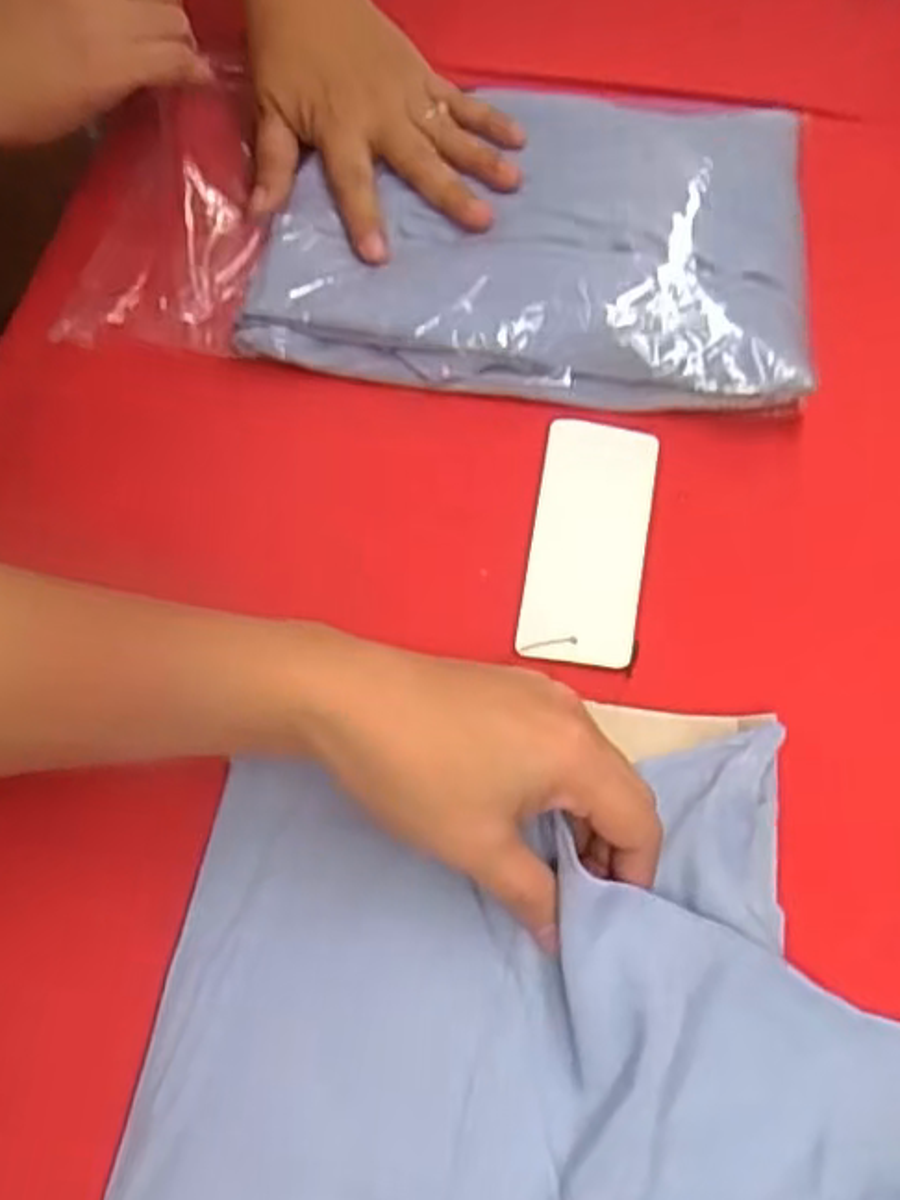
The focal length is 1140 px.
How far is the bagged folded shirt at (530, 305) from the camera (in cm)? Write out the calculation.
Edge pixels: (97, 243), (809, 301)
Physical span ≈ 36.2 cm
Span in the image = √((809 - 97)² + (301 - 243)²) = 714 px
Depth = focal length × physical span / span in the image = 1140 × 36.2 / 714 = 57.8 cm
